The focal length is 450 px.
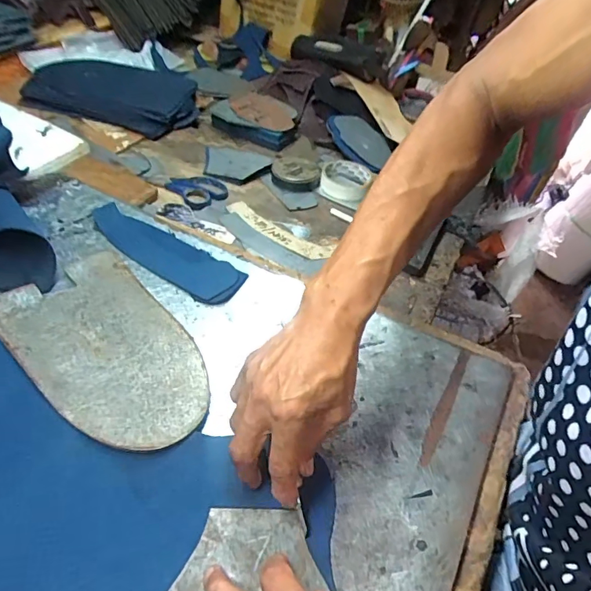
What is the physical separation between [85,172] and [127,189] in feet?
0.24

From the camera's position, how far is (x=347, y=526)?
355mm

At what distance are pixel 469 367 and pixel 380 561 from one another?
0.21 metres

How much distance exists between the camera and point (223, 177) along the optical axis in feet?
2.39

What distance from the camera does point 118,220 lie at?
1.944ft

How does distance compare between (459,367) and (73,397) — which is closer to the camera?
(73,397)

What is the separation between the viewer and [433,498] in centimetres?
37.0

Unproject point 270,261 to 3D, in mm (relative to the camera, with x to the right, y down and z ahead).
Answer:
(-32, -44, 573)

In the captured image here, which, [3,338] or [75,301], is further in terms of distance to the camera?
[75,301]

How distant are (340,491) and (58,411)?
0.824ft

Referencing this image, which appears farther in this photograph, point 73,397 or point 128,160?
point 128,160

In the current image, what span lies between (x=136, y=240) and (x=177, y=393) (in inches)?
9.33

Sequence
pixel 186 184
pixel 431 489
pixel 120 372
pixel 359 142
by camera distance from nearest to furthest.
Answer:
pixel 431 489, pixel 120 372, pixel 186 184, pixel 359 142

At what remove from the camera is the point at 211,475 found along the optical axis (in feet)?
1.23

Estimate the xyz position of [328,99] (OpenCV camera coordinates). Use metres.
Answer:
(0.068, -0.399, 0.923)

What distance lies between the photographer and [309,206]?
701 mm

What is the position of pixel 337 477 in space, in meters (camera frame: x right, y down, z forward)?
(0.035, 0.153, 0.382)

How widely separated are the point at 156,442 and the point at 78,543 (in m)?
0.09

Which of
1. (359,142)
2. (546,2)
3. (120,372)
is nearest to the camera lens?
(546,2)

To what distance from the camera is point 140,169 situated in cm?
72.0

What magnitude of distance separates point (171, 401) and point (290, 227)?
0.33 m

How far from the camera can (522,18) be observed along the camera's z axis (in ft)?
1.07

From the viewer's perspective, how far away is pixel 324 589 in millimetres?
322
